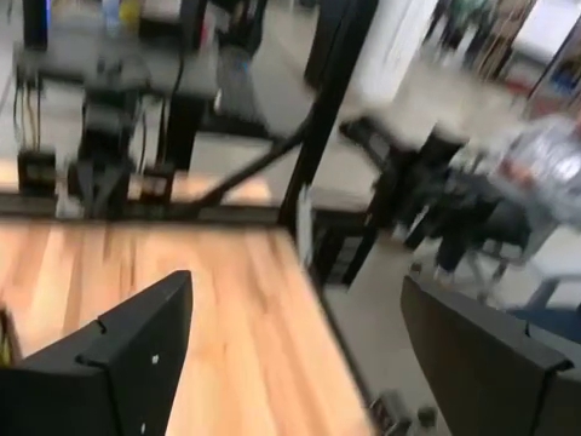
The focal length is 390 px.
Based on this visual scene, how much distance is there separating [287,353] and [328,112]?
1.791 feet

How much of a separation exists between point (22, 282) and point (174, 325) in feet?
2.498

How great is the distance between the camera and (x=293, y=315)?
81.5 centimetres

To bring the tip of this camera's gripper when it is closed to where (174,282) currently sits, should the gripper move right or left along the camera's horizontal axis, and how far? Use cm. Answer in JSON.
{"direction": "left", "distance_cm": 3.2}

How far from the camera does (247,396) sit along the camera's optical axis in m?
0.628

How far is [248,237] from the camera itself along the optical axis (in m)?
0.994

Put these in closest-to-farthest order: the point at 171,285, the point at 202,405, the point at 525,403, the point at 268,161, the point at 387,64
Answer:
the point at 525,403 < the point at 171,285 < the point at 202,405 < the point at 268,161 < the point at 387,64

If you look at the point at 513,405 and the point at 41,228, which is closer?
the point at 513,405

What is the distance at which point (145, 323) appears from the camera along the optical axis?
0.072 meters

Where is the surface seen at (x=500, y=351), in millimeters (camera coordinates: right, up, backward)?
(37, -24, -71)

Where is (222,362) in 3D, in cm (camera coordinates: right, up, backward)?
(-11.9, -25.0, -66.7)

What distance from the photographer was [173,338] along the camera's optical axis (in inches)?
3.50

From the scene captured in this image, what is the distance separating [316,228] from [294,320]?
50.9 cm

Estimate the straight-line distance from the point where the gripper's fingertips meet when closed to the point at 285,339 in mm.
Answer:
675

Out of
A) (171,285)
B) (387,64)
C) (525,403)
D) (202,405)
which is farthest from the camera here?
(387,64)

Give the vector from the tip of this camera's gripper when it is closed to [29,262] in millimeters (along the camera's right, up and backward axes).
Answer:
(-513, -66, -619)

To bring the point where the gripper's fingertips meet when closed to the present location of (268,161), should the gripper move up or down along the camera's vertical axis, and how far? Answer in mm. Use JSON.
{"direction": "up", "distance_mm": 164}

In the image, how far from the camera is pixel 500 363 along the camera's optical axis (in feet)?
0.232

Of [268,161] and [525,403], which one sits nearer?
[525,403]

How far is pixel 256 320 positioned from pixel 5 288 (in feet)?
1.508

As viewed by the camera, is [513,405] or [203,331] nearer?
[513,405]

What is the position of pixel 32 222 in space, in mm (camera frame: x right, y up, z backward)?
(-567, -9, -820)

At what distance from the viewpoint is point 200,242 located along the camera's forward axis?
0.922 meters

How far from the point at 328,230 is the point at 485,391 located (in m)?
1.224

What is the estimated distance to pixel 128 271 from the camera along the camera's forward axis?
781 millimetres

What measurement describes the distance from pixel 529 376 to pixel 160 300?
0.069 meters

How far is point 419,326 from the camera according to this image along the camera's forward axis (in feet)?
0.321
